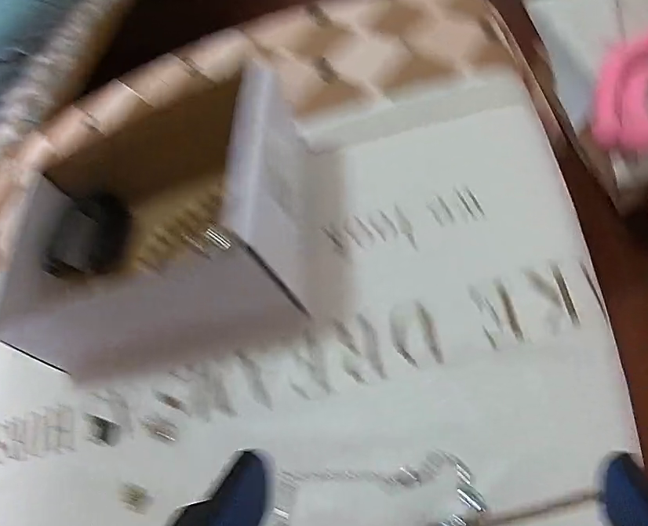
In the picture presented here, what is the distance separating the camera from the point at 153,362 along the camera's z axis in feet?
0.841

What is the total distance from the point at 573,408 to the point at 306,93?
10.27 inches

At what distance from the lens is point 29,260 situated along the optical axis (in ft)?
0.872

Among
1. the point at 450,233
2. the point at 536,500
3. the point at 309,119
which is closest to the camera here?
the point at 536,500

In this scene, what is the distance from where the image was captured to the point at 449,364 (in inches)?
7.88

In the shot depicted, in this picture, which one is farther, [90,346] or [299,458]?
[90,346]

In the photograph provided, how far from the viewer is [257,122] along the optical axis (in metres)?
0.213

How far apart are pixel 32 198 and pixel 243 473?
0.268 metres

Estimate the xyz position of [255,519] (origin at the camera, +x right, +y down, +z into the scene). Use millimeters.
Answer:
(-18, 55, 96)

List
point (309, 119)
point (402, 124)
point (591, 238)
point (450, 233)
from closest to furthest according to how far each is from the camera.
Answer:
1. point (450, 233)
2. point (402, 124)
3. point (309, 119)
4. point (591, 238)

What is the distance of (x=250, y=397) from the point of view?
225mm

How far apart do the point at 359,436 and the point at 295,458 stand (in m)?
0.032

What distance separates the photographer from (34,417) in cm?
27.5

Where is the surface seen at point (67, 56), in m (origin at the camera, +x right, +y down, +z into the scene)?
(-0.449, -0.353, 0.680)

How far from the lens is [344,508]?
0.185m

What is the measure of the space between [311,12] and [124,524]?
0.399 meters

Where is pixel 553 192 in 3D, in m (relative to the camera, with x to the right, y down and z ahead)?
(0.115, -0.039, 0.226)

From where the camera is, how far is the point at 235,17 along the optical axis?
4.530ft

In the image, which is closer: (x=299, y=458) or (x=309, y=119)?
(x=299, y=458)

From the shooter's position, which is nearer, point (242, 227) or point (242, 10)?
point (242, 227)

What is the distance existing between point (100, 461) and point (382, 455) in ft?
0.545

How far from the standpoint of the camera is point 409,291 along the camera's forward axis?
0.224 m

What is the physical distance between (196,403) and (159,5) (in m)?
1.957
